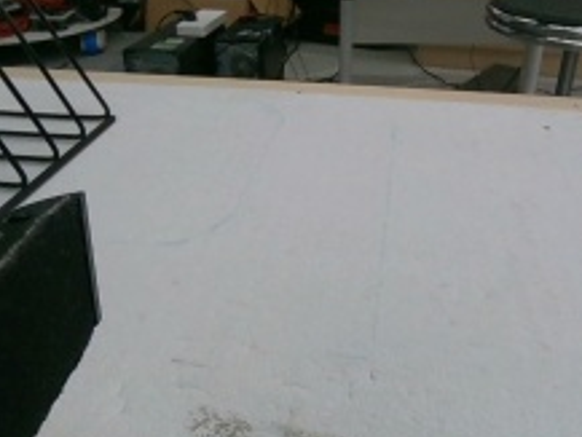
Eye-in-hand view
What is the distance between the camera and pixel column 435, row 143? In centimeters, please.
34.7 centimeters

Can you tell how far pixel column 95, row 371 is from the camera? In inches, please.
7.8 inches

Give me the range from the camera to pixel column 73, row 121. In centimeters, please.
38.1 centimeters

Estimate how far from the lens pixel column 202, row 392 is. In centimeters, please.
18.8 centimeters

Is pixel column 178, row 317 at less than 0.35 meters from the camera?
yes

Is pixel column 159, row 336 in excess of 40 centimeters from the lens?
no

